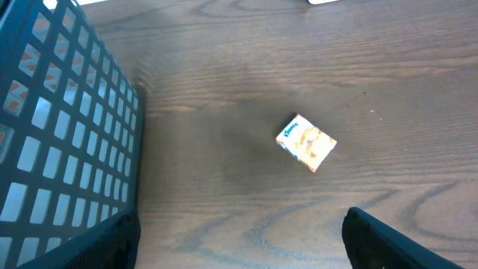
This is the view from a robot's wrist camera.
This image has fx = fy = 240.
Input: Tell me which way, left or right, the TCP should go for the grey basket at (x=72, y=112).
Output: left
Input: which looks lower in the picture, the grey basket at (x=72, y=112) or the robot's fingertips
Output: the robot's fingertips
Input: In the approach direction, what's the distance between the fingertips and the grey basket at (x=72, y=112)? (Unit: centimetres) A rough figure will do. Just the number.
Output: 15
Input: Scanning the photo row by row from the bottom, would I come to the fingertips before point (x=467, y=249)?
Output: no
